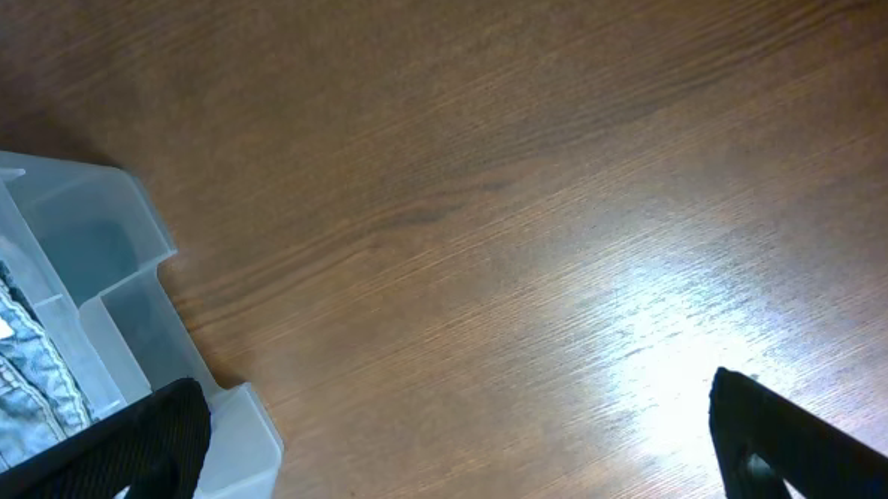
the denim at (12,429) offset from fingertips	left 8.4 inches, then down 4.7 inches, then forward 4.0 inches
